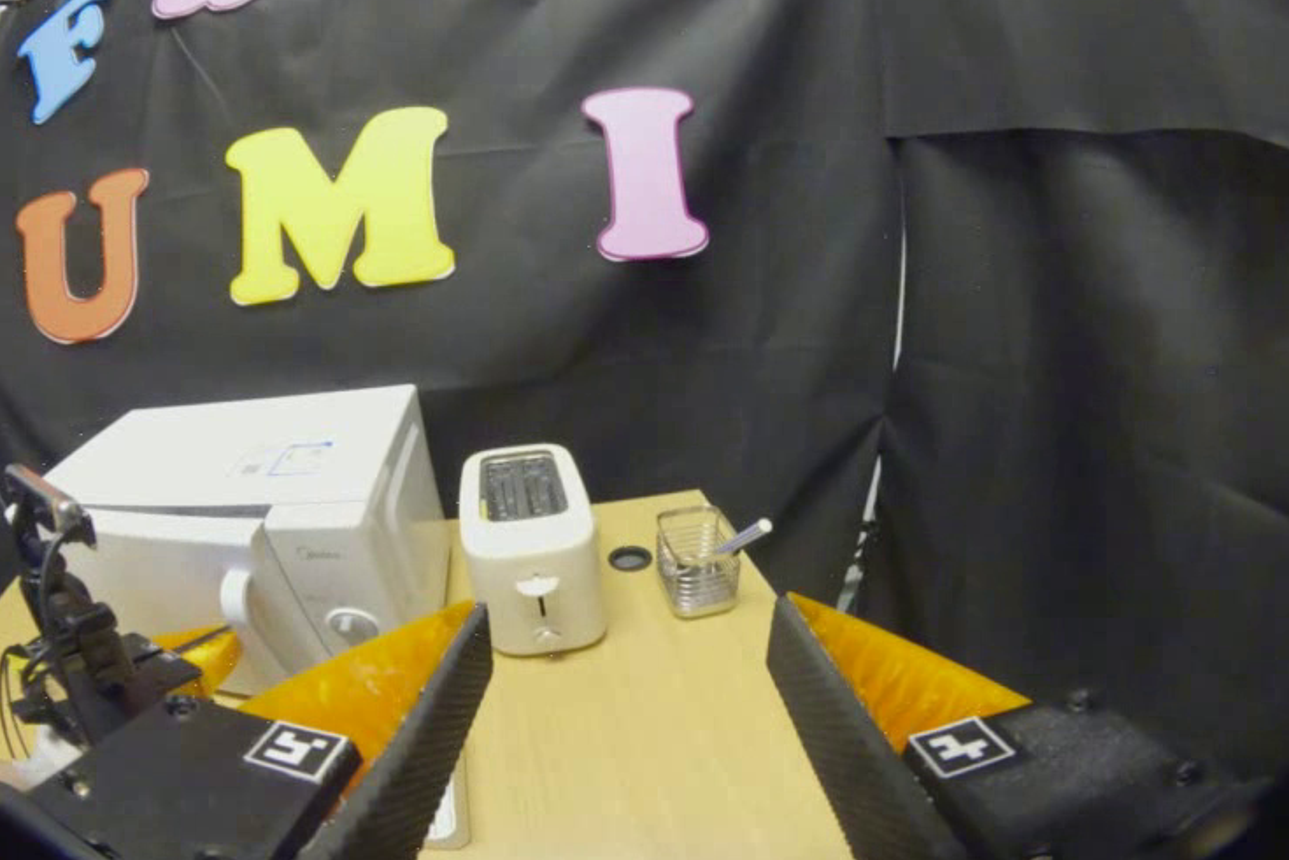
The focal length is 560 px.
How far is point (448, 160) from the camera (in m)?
0.751
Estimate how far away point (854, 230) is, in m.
0.854
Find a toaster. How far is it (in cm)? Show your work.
Position in the image: (526, 546)
Edges: (465, 558), (596, 543)
Apparent size = √((596 − 465)² + (558 − 543)²) = 132 px
Real size ≈ 11.7 cm
Distance = focal length × real size / apparent size = 560 × 11.7 / 132 = 49.6 cm
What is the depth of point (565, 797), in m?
0.339
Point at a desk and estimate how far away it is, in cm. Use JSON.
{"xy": [618, 783], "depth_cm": 35.4}
